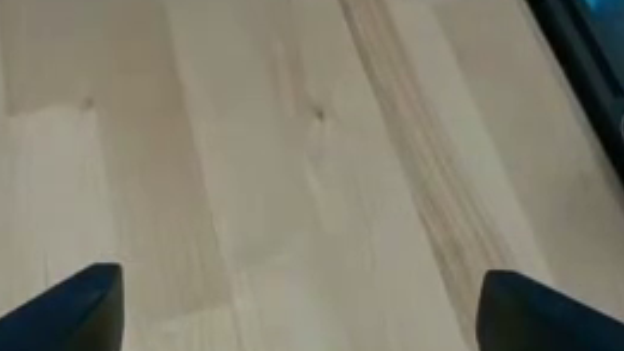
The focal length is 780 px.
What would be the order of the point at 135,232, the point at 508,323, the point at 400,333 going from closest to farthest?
1. the point at 508,323
2. the point at 400,333
3. the point at 135,232

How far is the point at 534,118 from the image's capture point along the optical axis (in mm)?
394

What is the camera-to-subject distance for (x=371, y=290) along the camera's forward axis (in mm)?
353

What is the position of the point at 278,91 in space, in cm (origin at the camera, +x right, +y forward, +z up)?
(-1.9, 40.3, 4.3)

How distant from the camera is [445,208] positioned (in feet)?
1.218

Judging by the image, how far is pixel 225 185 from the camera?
1.242 ft

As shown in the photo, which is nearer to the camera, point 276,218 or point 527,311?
point 527,311

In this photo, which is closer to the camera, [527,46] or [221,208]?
[221,208]

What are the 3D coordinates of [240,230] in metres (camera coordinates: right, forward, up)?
(-0.035, 0.367, -0.026)

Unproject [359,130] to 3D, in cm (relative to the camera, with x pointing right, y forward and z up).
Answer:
(2.3, 39.2, 2.3)

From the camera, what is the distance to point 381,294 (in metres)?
0.352

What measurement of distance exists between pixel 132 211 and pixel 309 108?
104 millimetres

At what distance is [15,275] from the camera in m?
0.357

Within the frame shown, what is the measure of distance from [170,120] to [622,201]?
221 mm

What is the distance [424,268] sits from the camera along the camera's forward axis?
1.174ft

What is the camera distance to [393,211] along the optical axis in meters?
0.371

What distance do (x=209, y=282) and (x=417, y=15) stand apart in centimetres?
18.5

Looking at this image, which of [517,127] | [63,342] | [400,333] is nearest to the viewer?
[63,342]

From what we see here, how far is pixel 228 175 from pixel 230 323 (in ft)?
0.246

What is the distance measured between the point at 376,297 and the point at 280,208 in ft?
0.203

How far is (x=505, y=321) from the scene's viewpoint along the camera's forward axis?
0.098 meters

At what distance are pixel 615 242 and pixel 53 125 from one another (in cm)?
27.9

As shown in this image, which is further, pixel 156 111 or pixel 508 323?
pixel 156 111
